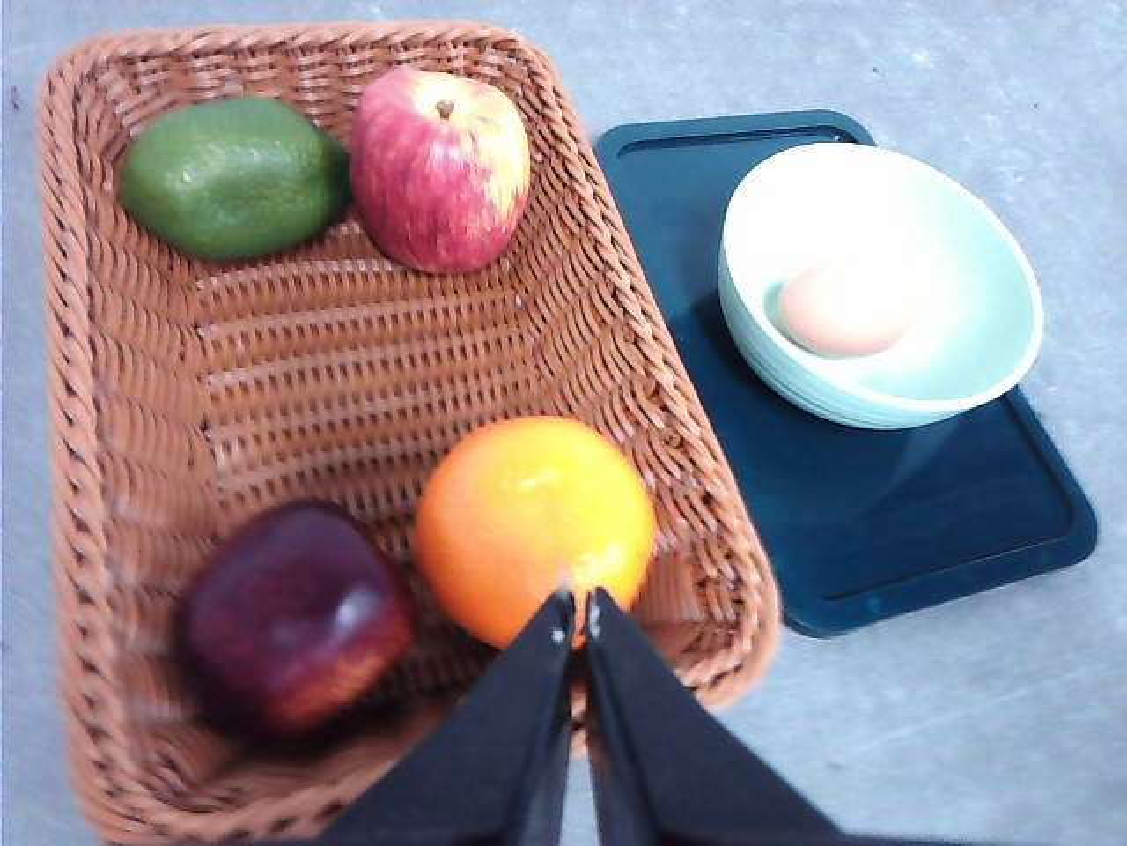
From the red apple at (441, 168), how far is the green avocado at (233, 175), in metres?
Looks like 0.08 m.
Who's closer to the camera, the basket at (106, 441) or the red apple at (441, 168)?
The basket, it seems.
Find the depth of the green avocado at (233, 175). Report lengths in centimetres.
Around 29 cm.
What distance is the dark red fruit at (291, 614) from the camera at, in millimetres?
The dark red fruit at (291, 614) sits about 216 mm away.
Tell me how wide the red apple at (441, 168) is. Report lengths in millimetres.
I'd put it at 67 mm.
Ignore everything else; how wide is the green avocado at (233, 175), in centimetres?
It's about 6 cm across.
